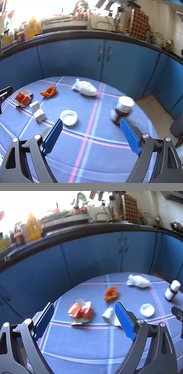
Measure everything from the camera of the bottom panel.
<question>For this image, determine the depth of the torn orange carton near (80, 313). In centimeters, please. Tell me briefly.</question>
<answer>20.3cm or so.</answer>
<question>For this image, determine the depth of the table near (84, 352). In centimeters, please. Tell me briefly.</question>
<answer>14.5cm or so.</answer>
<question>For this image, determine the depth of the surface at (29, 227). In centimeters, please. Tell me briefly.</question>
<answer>41.1cm or so.</answer>
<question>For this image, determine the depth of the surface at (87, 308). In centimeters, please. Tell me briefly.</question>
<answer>21.3cm or so.</answer>
